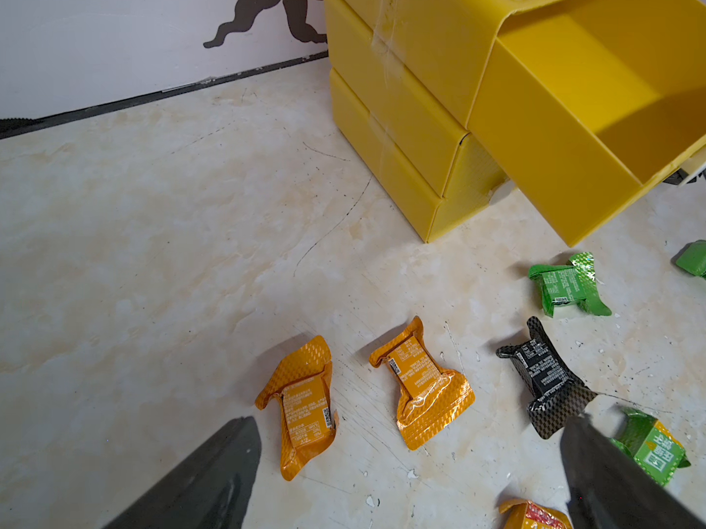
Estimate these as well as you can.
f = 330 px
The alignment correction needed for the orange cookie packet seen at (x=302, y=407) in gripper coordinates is 78 mm left and 130 mm down.
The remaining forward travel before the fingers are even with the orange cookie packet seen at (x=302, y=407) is 115 mm.
